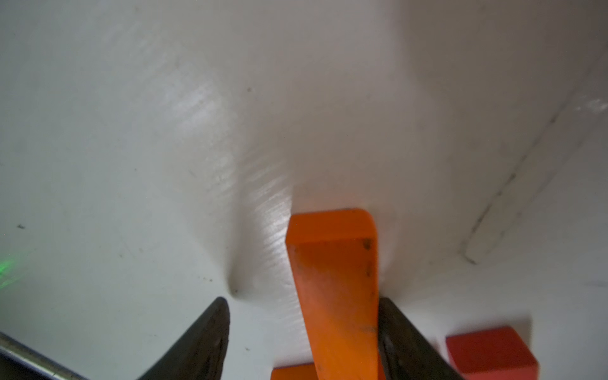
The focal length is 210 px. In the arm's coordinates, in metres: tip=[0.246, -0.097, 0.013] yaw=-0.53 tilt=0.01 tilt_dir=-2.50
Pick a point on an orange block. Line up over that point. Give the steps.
Orange block: at (332, 239)
Spot straight below the gripper: (303, 309)
Gap right in the image ≈ 0.009 m
Gap up in the image ≈ 0.047 m
Image right, in the arm's axes = (cos(yaw), sin(yaw)) = (cos(-0.53), sin(-0.53)) = (0.863, -0.506)
Image up, in the arm's axes = (-sin(yaw), cos(yaw)) = (0.506, 0.863)
Move = gap right × image right + gap up × image up = 0.009 × (0.863, -0.506) + 0.047 × (0.506, 0.863) = (0.032, 0.036) m
Goal = tip + move = (0.246, -0.097) + (0.032, 0.036) = (0.278, -0.061) m
Distance to move = √(0.032² + 0.036²) = 0.048 m
Lined up already (within 0.02 m)? 0.048 ≥ 0.02, so no
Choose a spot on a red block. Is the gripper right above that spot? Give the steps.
Red block: at (490, 354)
Spot straight below the gripper: (303, 309)
Gap right in the image ≈ 0.082 m
Gap up in the image ≈ -0.013 m
Image right, in the arm's axes = (cos(yaw), sin(yaw)) = (cos(-0.53), sin(-0.53)) = (0.863, -0.506)
Image up, in the arm's axes = (-sin(yaw), cos(yaw)) = (0.506, 0.863)
Move = gap right × image right + gap up × image up = 0.082 × (0.863, -0.506) + (-0.013) × (0.506, 0.863) = (0.064, -0.053) m
Goal = tip + move = (0.246, -0.097) + (0.064, -0.053) = (0.310, -0.150) m
Distance to move = √(0.064² + (-0.053)²) = 0.083 m
Lined up (within 0.02 m)? 0.083 ≥ 0.02, so no
